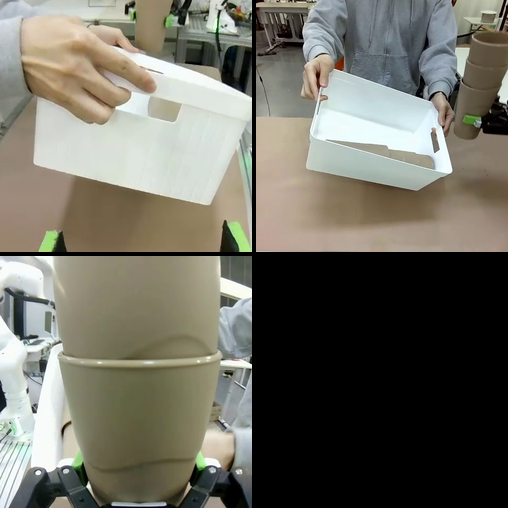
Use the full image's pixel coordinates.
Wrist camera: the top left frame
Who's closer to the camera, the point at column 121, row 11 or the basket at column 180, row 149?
the basket at column 180, row 149
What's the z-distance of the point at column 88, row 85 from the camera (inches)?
10 in
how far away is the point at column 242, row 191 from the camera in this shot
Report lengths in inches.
23 in
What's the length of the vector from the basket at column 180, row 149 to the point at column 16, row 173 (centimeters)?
43 cm
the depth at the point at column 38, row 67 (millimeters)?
250 mm
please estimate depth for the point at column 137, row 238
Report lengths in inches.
19 in
